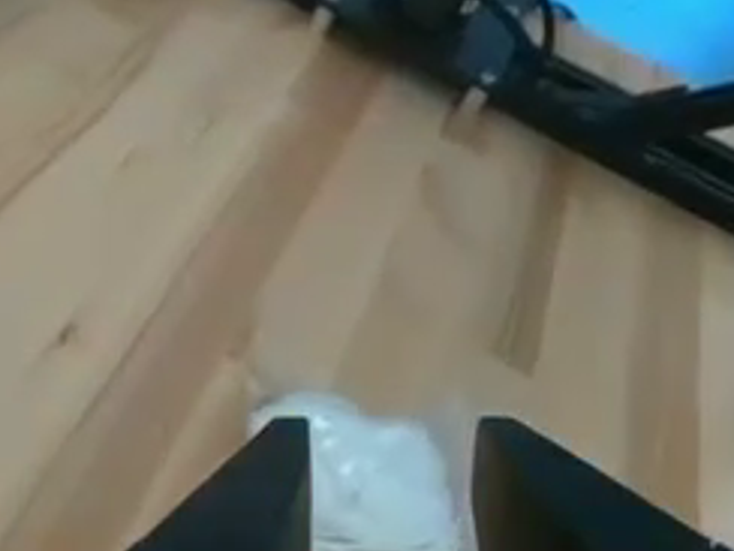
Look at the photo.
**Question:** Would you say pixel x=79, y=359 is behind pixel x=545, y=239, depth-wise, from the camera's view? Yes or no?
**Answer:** No

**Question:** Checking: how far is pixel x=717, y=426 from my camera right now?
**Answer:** 19.9 inches

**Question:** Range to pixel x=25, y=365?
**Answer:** 14.3 inches

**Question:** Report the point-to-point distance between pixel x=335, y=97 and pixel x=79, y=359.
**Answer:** 10.2 inches

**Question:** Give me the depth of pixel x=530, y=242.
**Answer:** 21.7 inches

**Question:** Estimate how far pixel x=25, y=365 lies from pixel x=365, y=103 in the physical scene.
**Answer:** 11.4 inches

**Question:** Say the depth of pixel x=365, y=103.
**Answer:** 23.0 inches

